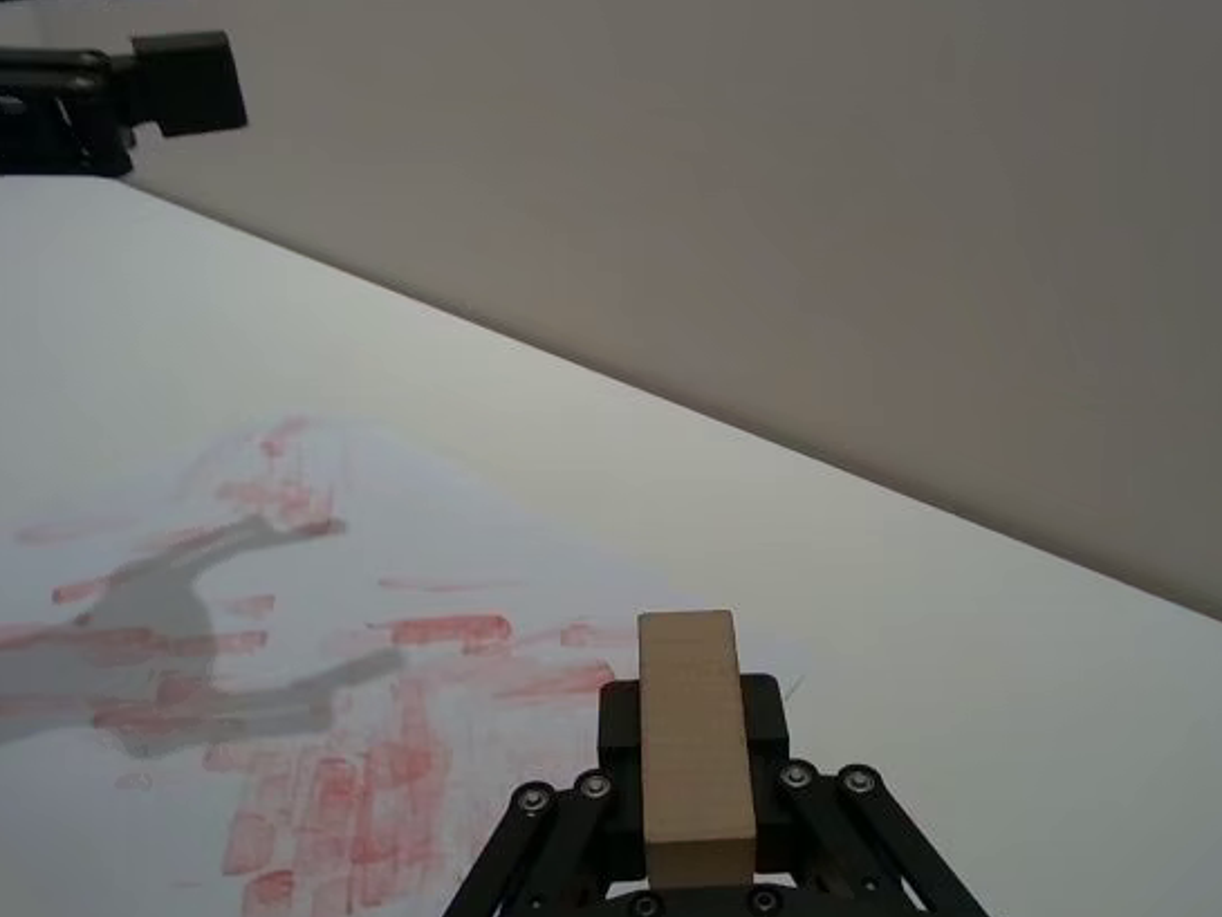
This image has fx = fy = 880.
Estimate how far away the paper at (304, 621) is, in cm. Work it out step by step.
Real size ≈ 21.2 cm
Endpoints: (46, 897), (451, 466)
Size in pixels = √((451 - 46)² + (897 - 466)²) = 591 px
Distance = focal length · real size / size in pixels = 880 · 21.2 / 591 = 31.6 cm
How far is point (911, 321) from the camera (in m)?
0.399
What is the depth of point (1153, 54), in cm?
31.9
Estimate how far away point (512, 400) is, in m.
0.452
